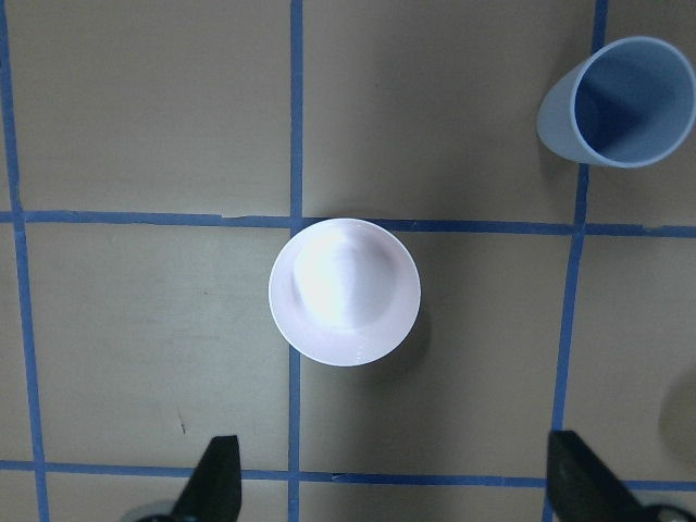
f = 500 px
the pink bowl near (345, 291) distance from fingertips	10.9in.
